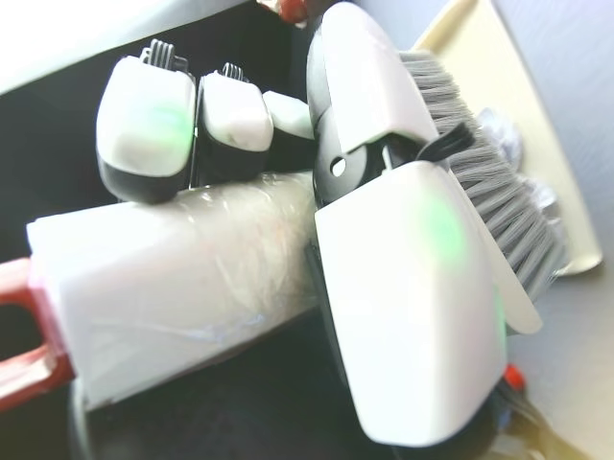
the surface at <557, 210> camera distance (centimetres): 18.6
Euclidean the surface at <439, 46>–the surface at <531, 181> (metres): 0.112
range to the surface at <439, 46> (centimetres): 20.7
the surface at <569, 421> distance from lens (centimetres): 27.7
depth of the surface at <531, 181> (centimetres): 19.1
